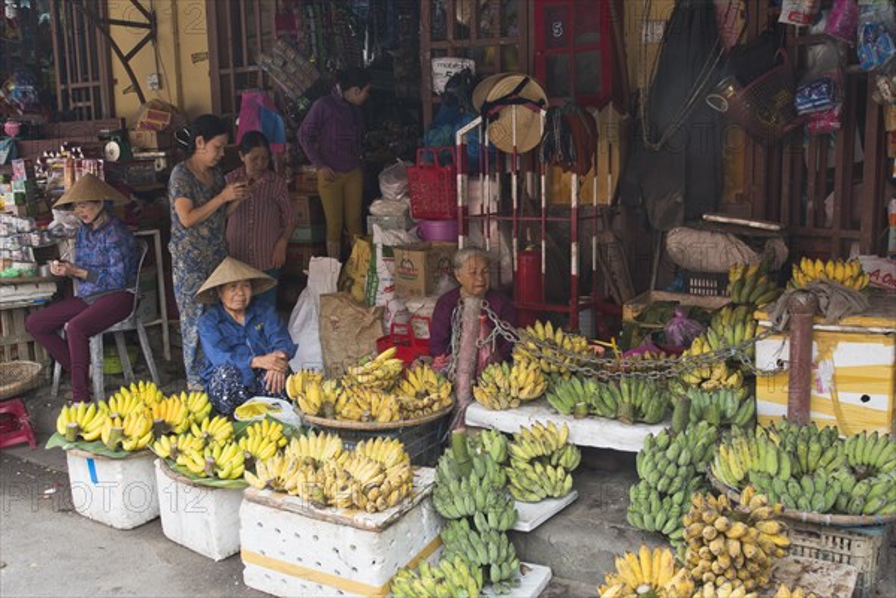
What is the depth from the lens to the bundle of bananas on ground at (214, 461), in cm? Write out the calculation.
Edges: (174, 463), (245, 460)
Physical span across the view ≈ 34.8 cm
Span in the image = sqrt((245 - 174)^2 + (463 - 460)^2) = 71 px
Focal length ≈ 1020 px
Depth = focal length * physical span / span in the image = 1020 * 34.8 / 71 = 499.9 cm
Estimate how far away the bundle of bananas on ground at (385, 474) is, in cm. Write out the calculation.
Edges: (380, 437), (380, 512)
Physical span across the view ≈ 32.8 cm
Span in the image = 512 - 437 = 75 px
Depth = focal length * physical span / span in the image = 1020 * 32.8 / 75 = 446.1 cm
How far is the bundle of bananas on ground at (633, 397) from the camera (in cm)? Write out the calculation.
Edges: (605, 398), (668, 398)
Physical span across the view ≈ 30.5 cm
Span in the image = 668 - 605 = 63 px
Depth = focal length * physical span / span in the image = 1020 * 30.5 / 63 = 493.8 cm
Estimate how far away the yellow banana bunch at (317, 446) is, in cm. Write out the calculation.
Edges: (287, 444), (344, 449)
Physical span across the view ≈ 27.0 cm
Span in the image = sqrt((344 - 287)^2 + (449 - 444)^2) = 57 px
Depth = focal length * physical span / span in the image = 1020 * 27.0 / 57 = 483.2 cm
